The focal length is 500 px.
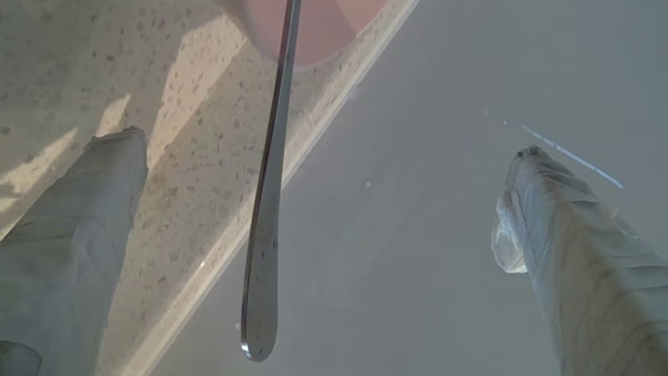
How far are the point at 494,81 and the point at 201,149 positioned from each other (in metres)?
0.126

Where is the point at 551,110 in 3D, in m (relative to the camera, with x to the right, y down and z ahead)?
(0.087, -0.031, 0.210)

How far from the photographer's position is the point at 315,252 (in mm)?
209

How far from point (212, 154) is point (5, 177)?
83 mm

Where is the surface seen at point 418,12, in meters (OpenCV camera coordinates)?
(0.036, -0.077, 0.223)

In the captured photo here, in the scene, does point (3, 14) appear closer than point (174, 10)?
Yes

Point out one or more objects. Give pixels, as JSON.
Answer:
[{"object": "slim silver spoon", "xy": [271, 177]}]

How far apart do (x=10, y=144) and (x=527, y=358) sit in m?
0.191

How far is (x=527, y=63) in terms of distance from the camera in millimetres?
215

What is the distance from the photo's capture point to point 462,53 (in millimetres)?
218

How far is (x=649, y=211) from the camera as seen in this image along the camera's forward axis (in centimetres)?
20.0

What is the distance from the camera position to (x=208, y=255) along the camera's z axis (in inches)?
7.74

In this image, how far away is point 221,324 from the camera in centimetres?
20.7

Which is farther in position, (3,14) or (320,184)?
(320,184)

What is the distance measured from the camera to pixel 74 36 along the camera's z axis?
0.128 m

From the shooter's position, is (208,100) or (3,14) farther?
(208,100)

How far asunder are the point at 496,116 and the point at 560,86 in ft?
0.091

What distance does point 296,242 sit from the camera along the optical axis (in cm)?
21.1
